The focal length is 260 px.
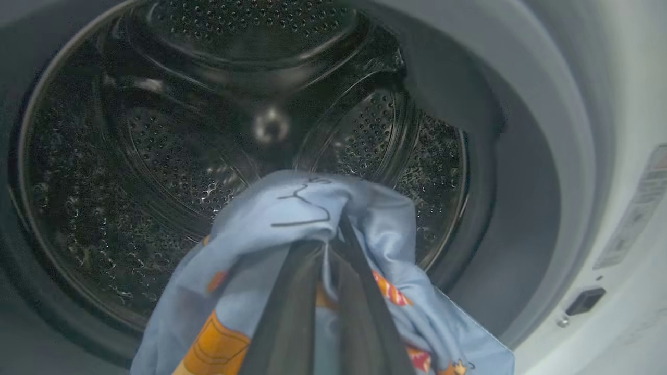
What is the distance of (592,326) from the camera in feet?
0.490

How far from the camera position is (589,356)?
0.155 m

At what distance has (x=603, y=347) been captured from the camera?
0.493 feet

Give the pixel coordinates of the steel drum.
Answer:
(156, 156)
